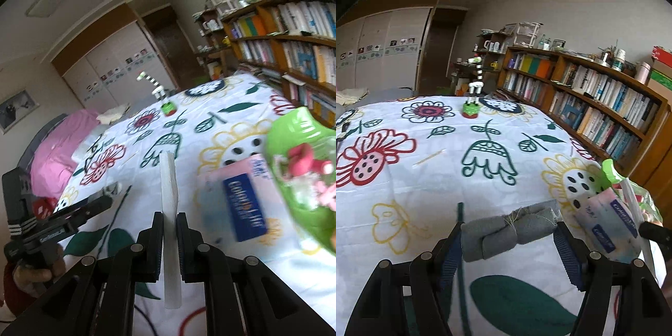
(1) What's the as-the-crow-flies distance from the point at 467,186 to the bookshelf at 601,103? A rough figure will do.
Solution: 1.02 metres
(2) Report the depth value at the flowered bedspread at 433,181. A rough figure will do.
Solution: 0.21 metres
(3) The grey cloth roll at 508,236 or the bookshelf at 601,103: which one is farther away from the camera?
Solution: the bookshelf
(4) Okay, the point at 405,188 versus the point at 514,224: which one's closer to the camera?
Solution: the point at 514,224
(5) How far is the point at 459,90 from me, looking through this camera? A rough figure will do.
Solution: 2.50 metres
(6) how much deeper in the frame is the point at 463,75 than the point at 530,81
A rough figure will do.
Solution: 1.07 metres
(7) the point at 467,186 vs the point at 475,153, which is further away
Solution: the point at 475,153
